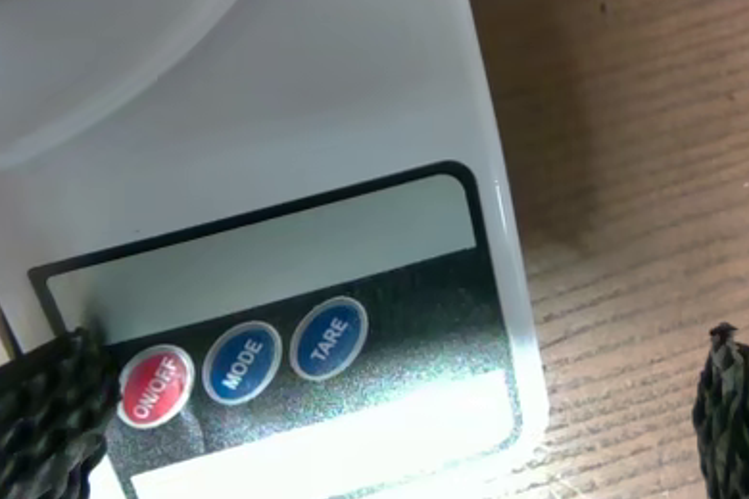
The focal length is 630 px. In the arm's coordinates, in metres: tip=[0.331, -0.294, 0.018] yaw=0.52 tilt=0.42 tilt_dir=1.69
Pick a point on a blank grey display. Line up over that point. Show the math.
Blank grey display: at (271, 246)
Going straight down, the gripper lands at: (395, 358)
Offset right in the picture: about -0.019 m
Offset up in the picture: about 0.020 m
Picture right, in the arm's axes = (cos(yaw), sin(yaw)) = (cos(0.52), sin(0.52)) = (0.868, 0.497)
Picture up, in the arm's axes = (-sin(yaw), cos(yaw)) = (-0.497, 0.868)
Move = offset right * picture right + offset up * picture up = -0.019 * (0.868, 0.497) + 0.020 * (-0.497, 0.868) = (-0.026, 0.008) m
New position = tip + move = (0.331, -0.294) + (-0.026, 0.008) = (0.305, -0.286) m
Length of the move = sqrt((-0.026)^2 + 0.008^2) = 0.027 m
Lined up before the move (within 0.02 m)? 0.027 >= 0.02, so no
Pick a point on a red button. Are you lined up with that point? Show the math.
Red button: at (158, 382)
Going straight down, the gripper lands at: (395, 358)
Offset right in the picture: about -0.037 m
Offset up in the picture: about -0.003 m
Picture right, in the arm's axes = (cos(yaw), sin(yaw)) = (cos(0.52), sin(0.52)) = (0.868, 0.497)
Picture up, in the arm's axes = (-sin(yaw), cos(yaw)) = (-0.497, 0.868)
Move = offset right * picture right + offset up * picture up = -0.037 * (0.868, 0.497) + (-0.003) * (-0.497, 0.868) = (-0.031, -0.021) m
New position = tip + move = (0.331, -0.294) + (-0.031, -0.021) = (0.300, -0.315) m
Length of the move = sqrt((-0.031)^2 + (-0.021)^2) = 0.037 m
Lined up (within 0.02 m)? 0.037 >= 0.02, so no
